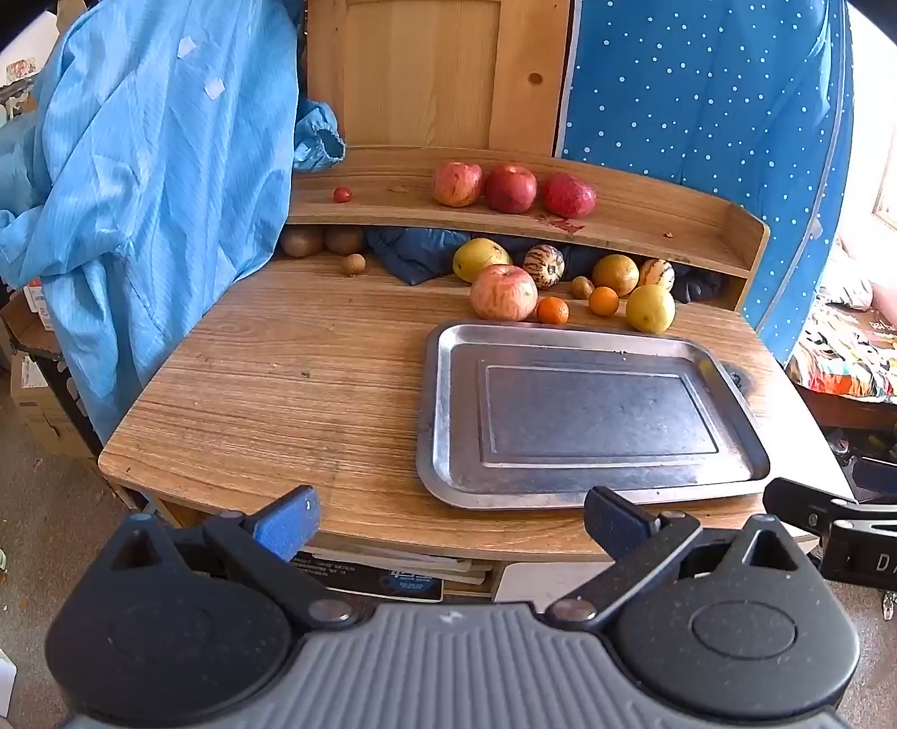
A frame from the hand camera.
How wide should I open the fingers to get around the large apple at (503, 292) (mm)?
=> approx. 67mm
The large apple at (503, 292) and the light blue garment at (144, 183): distance (mm)?
=> approx. 366mm
Which is at less depth: the metal tray at (533, 416) or the large apple at (503, 292)?
=> the metal tray
The small brown round fruit at (341, 239) or the light blue garment at (144, 183): which one is nearer the camera?
=> the light blue garment
